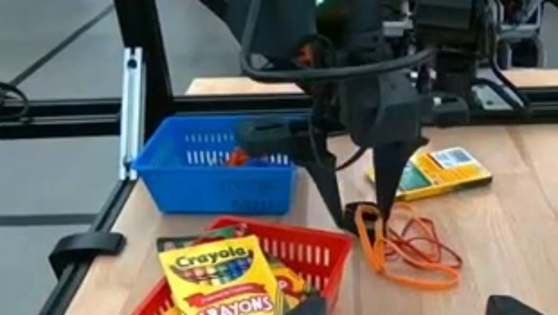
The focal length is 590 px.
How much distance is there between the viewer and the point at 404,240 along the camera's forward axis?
1.641 feet

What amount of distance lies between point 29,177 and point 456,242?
2.274m

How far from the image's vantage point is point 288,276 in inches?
16.88

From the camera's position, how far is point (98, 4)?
433.4 cm

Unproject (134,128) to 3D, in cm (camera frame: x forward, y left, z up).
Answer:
(66.8, 15.6, 2.9)

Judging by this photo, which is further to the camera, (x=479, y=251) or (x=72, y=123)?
(x=72, y=123)

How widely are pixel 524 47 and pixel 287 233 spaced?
6.747 feet

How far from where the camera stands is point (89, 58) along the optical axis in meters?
3.540

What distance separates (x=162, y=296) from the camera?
0.401 meters

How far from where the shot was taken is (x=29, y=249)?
2.026 meters

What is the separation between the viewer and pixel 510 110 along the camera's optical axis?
0.690 metres

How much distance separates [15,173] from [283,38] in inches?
94.08

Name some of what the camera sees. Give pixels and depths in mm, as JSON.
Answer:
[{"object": "yellow packet", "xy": [440, 170], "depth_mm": 591}]

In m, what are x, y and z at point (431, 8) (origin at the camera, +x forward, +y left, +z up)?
(0.636, -0.166, 0.161)

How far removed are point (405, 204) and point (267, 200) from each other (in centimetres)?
13.3

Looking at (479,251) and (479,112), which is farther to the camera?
(479,112)

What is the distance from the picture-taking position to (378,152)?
484 mm

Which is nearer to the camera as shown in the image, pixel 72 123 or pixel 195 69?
pixel 72 123
